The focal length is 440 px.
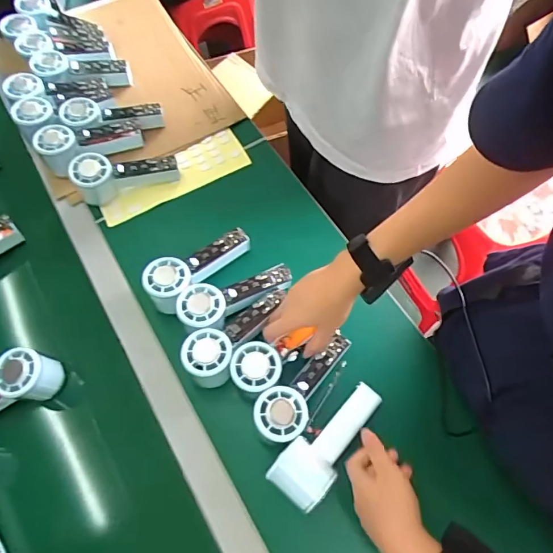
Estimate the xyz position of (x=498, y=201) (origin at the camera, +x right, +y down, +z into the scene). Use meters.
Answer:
(0.203, -0.068, 0.400)

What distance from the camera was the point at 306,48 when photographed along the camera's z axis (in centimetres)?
58.6

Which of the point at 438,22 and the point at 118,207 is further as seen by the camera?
the point at 118,207

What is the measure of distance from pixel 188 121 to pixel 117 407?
68.2 cm

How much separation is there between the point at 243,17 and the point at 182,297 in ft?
3.78

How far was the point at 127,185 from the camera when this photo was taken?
0.64 meters

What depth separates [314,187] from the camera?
72.2cm

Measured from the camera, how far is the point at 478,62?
0.55 metres

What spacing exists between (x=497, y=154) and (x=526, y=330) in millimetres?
155

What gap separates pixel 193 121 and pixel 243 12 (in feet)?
2.72

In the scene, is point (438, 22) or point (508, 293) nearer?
point (508, 293)

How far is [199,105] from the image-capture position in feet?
2.34

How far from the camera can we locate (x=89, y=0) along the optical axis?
0.81 m

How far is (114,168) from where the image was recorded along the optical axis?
61.4 centimetres

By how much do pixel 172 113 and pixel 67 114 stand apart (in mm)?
155

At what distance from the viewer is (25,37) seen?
0.70m

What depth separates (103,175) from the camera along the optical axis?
60.1cm

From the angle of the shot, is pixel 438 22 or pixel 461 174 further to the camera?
pixel 438 22

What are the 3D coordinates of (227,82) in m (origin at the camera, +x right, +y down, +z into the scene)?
(-0.137, -0.547, 1.227)

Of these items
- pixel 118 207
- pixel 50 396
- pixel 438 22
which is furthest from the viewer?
pixel 118 207

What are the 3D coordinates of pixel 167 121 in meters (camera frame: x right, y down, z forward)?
(-0.174, -0.248, 0.696)

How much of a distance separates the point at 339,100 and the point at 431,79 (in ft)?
0.38

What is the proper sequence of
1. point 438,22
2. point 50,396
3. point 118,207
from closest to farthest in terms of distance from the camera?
point 438,22
point 50,396
point 118,207
